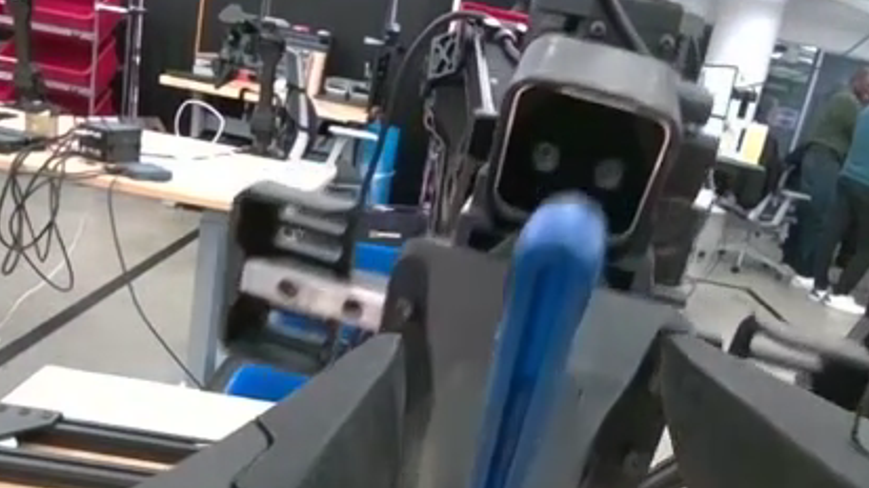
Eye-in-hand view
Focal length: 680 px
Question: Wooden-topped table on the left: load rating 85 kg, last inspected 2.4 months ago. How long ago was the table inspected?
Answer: 2.4 months ago

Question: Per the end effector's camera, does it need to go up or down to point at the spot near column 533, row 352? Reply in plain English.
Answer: Move the hand up.

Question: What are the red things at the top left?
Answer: They look like red storage bins on a rack.

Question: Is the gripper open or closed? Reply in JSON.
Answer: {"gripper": "open"}

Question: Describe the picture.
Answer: A robot gripper with dark fingers and a blurry blue object between them faces other robot hardware in a workspace with tables, cables, chairs and people in the background.

